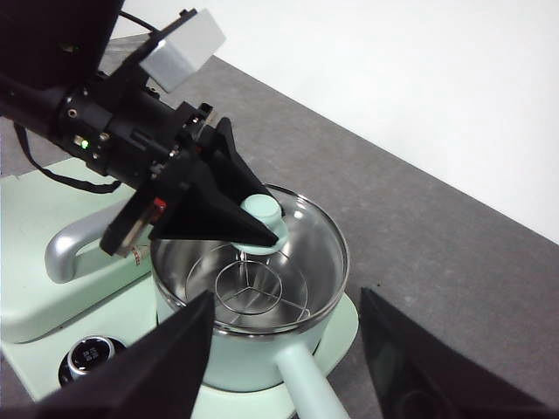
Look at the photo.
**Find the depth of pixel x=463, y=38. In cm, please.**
57.9 cm from the camera.

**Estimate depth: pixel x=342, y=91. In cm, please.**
About 75.5 cm.

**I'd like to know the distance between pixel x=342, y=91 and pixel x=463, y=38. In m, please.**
Around 0.233 m, point to point.

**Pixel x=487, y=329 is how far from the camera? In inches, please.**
Looks like 18.7 in.

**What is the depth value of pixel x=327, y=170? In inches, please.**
26.3 in from the camera.

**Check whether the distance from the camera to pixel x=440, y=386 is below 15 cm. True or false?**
true

